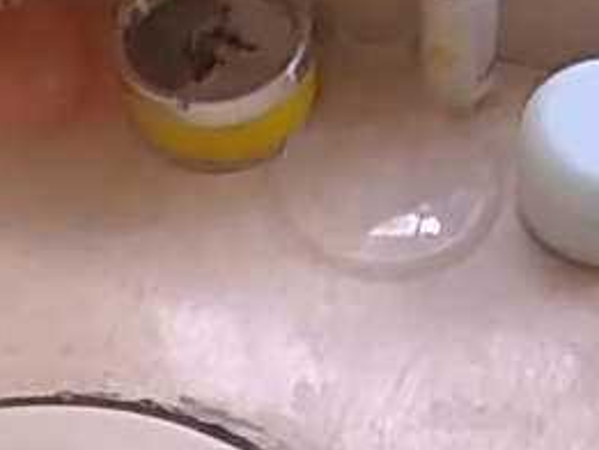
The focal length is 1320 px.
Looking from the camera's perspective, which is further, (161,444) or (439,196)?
(439,196)

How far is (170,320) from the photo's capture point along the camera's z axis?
638mm

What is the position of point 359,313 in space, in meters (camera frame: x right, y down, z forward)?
(0.029, 0.042, 0.633)

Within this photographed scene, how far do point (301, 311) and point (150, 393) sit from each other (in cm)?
8.1

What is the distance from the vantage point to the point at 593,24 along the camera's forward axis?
681 millimetres

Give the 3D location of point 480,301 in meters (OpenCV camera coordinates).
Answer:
(0.087, 0.037, 0.630)

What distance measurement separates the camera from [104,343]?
63.9 cm

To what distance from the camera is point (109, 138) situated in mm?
689

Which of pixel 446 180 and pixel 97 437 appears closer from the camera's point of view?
pixel 97 437

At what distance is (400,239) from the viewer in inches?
25.64

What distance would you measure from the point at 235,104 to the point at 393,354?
149 mm

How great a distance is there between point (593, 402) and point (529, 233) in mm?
93

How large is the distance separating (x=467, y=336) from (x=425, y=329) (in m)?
0.020

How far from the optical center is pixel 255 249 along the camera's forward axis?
0.657 m

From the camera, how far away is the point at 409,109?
701mm

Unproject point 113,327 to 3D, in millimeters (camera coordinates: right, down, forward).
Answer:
(-89, 49, 642)

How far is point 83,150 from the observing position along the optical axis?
0.686 metres

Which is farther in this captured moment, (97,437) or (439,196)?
(439,196)

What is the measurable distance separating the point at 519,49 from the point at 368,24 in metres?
0.082

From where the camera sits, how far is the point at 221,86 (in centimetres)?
66.6

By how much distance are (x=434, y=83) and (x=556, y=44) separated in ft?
0.221
